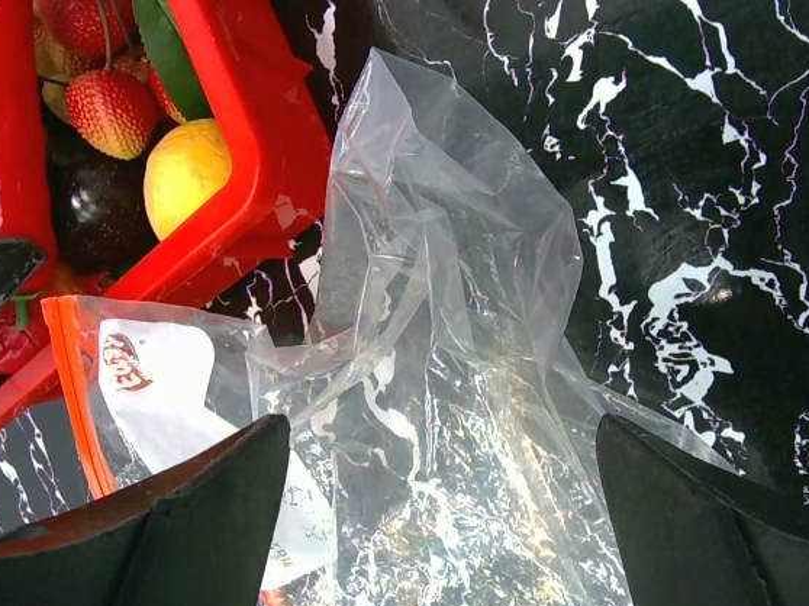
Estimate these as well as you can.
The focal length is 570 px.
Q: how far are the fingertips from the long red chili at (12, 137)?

The long red chili at (12, 137) is 23.0 centimeters away.

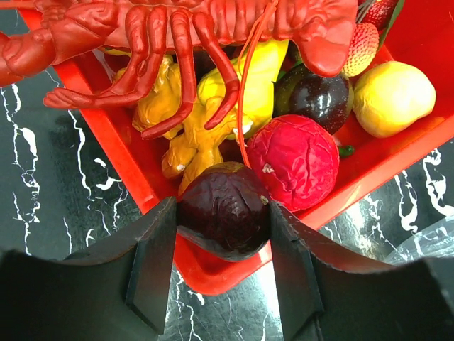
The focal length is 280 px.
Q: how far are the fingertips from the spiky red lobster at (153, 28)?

The spiky red lobster at (153, 28) is 11.2 centimeters away.

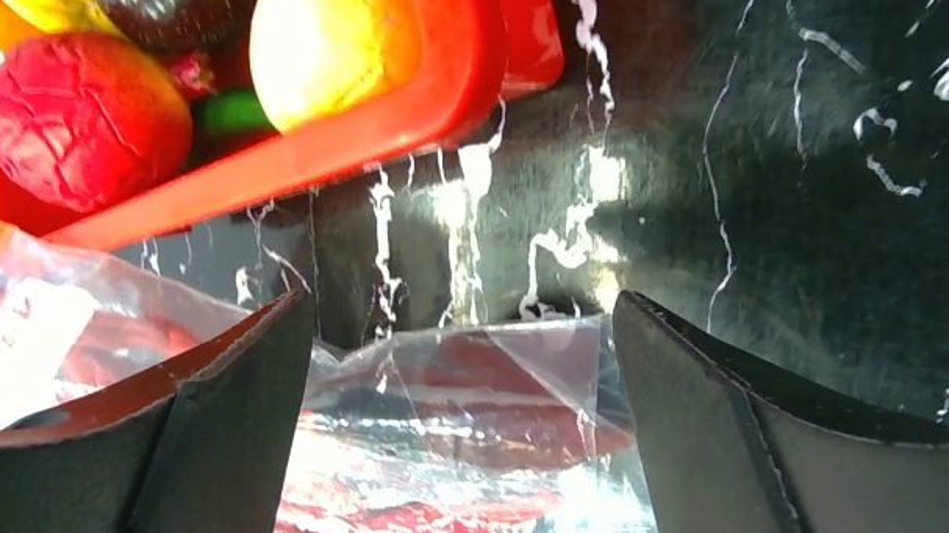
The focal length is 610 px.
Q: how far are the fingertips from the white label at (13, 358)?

The white label at (13, 358) is 16.4 centimeters away.

